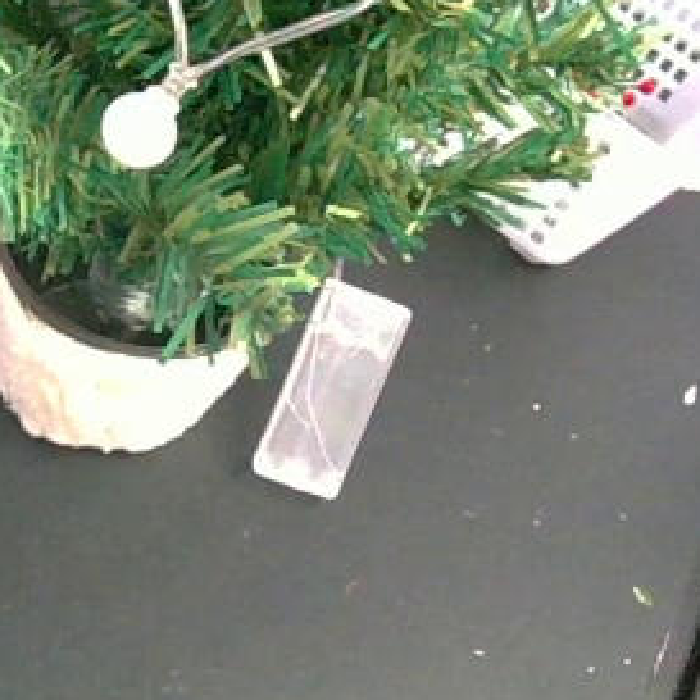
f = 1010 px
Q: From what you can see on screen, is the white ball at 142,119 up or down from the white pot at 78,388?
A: up
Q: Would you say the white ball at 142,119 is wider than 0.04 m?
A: no
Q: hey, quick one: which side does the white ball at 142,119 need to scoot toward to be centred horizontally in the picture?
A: right
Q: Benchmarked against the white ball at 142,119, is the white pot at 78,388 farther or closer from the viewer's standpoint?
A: farther
